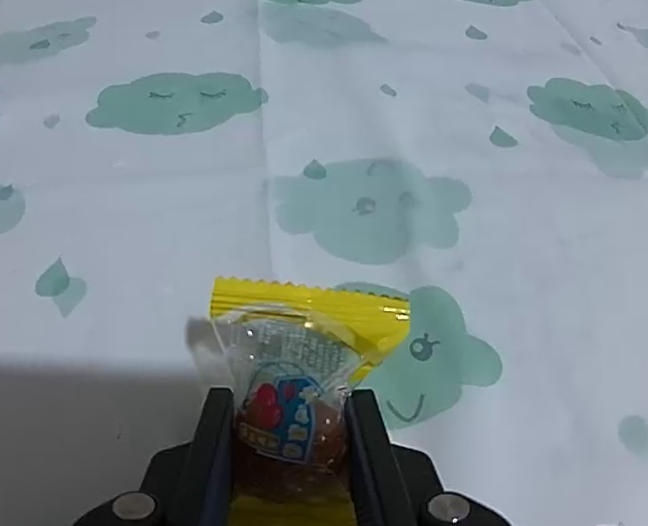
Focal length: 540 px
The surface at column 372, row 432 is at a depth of 10 cm.
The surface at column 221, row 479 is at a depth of 9 cm.
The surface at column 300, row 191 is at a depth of 18 cm.
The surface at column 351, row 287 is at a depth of 15 cm.
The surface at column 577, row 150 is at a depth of 20 cm.
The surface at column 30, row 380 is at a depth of 13 cm.
